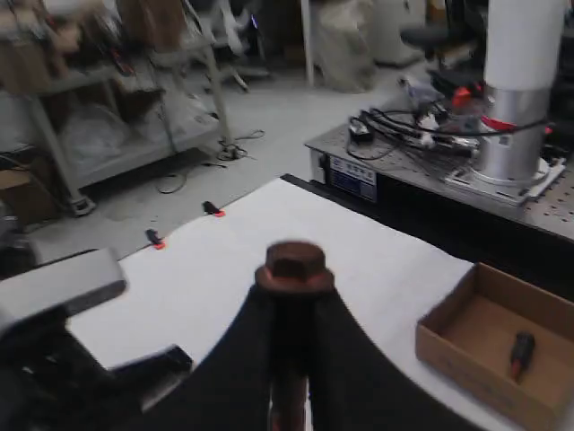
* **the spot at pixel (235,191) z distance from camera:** 240 cm.
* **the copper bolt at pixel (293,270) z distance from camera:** 10 cm.
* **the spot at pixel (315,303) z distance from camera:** 11 cm.
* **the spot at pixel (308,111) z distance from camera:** 354 cm.
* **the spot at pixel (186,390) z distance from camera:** 7 cm.
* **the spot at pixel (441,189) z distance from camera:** 78 cm.
